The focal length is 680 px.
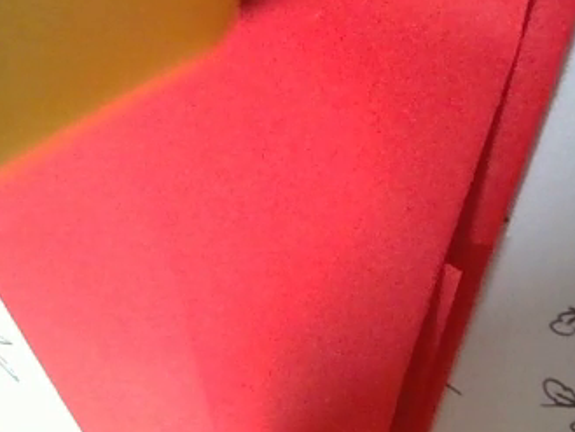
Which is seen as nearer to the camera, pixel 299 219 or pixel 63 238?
pixel 299 219

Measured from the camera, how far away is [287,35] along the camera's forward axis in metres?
0.066

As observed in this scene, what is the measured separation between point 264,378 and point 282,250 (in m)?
0.018

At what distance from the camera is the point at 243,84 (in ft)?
0.231

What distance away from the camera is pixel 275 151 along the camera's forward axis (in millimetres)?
71

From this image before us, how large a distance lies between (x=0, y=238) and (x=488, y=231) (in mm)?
75

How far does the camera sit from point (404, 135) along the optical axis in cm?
6.3

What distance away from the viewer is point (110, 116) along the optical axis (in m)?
0.083

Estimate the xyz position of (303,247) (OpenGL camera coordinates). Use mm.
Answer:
(2, -3, -73)

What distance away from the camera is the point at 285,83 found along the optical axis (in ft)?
0.223

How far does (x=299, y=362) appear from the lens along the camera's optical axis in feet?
0.256

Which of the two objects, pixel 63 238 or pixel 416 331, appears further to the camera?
pixel 63 238

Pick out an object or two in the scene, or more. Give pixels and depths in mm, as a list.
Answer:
- flat paper (339, 210): 69 mm

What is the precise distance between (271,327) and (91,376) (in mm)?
40

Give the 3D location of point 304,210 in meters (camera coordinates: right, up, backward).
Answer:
(0.002, 0.000, -0.072)

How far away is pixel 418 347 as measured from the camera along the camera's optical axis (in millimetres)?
70

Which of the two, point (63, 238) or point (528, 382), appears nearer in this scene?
point (528, 382)
